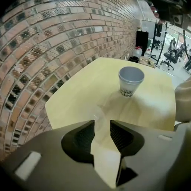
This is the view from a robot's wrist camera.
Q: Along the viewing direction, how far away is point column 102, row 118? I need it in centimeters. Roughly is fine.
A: Approximately 18 cm.
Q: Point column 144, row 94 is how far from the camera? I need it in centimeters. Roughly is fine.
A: Point column 144, row 94 sits about 18 cm away.
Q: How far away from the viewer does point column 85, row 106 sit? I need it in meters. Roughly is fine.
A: Roughly 0.23 m.
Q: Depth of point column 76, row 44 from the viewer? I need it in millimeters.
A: It's about 294 mm away.
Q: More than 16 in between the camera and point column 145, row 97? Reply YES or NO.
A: NO.
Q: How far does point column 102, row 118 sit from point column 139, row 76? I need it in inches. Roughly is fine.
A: Around 7 in.
